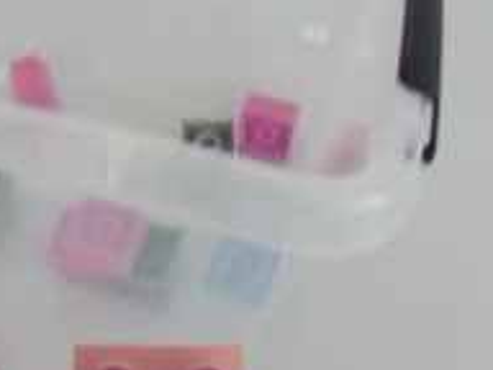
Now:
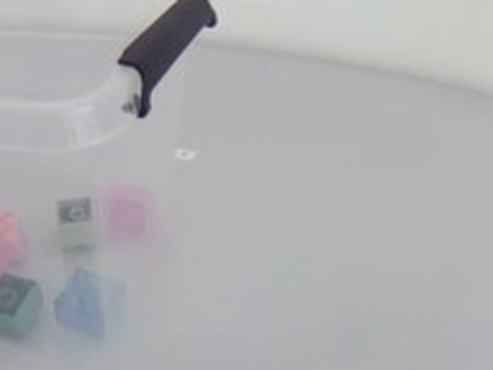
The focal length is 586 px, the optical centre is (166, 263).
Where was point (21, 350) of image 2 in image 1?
[159, 315]
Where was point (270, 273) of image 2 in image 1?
[431, 212]
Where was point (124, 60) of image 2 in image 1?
[404, 75]
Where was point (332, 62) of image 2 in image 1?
out of view
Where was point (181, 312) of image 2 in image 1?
[339, 264]
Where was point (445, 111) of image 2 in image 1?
out of view
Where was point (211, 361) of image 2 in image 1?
[377, 331]
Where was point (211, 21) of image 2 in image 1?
out of view
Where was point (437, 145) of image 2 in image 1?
out of view
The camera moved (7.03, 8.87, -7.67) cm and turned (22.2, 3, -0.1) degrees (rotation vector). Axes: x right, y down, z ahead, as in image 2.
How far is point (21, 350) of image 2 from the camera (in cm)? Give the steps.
Same point in image 1: (159, 315)
Lens distortion: small
Without the rotation = (159, 315) rotated by (-22.2, -3, 0.1) degrees = (125, 566)
Shift in y = 566 − 350 = 216 px
Pixels from centre = 566 − 263 = 303 px
Depth = (focal length × move down − pixels from centre × move ahead) / shift = (586 × 8.87 − 303 × (-7.67)) / 216 = (5197.82 − (-2324.01)) / 216 = 7521.83 / 216 = 34.8 cm
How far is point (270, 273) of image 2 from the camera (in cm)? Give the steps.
Same point in image 1: (431, 212)
Lens distortion: too large to triangulate
Estimated depth ≈ 39.6 cm
